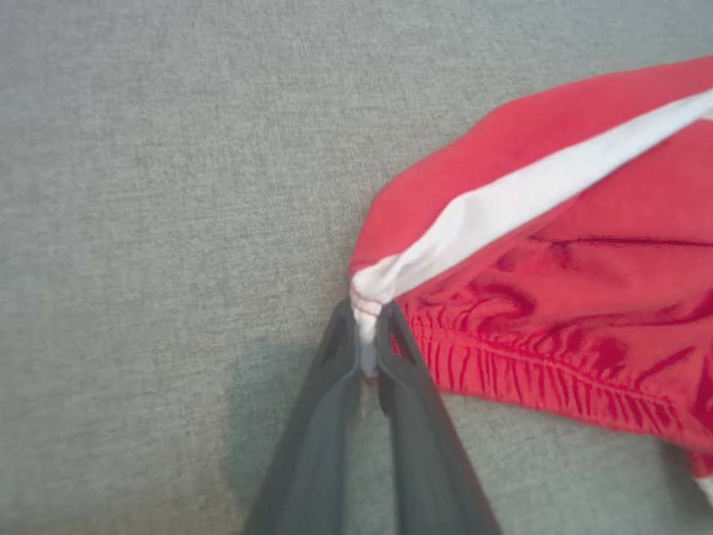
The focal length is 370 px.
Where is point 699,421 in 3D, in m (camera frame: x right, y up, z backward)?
(0.111, -0.050, -0.111)

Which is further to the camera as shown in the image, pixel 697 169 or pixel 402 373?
pixel 697 169

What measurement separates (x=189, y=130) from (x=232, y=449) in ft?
0.30

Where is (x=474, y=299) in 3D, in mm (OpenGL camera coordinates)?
(35, -10, -109)

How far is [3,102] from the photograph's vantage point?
10.6 centimetres

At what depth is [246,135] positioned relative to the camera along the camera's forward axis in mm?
115

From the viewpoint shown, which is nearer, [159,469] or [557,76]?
[159,469]

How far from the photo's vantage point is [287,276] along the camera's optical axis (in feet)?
0.34

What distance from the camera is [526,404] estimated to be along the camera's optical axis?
0.344 feet

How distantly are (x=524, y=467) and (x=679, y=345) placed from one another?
6.6 centimetres

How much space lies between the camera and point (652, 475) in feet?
0.36

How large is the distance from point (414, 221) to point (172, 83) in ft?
0.29

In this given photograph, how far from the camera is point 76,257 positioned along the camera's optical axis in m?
0.10

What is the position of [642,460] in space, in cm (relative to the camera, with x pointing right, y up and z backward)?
(9.0, -6.1, -11.1)

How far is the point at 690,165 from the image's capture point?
0.364ft

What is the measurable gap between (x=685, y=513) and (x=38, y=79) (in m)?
0.24

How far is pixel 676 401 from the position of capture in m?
0.11

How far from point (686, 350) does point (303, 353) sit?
0.12 m

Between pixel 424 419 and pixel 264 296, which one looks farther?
pixel 264 296

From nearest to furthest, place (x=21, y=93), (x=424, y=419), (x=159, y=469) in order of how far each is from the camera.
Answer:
1. (x=424, y=419)
2. (x=159, y=469)
3. (x=21, y=93)

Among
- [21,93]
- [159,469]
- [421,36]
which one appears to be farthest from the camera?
[421,36]

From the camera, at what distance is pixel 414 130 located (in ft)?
0.42

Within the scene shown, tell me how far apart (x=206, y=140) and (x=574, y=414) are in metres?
0.14
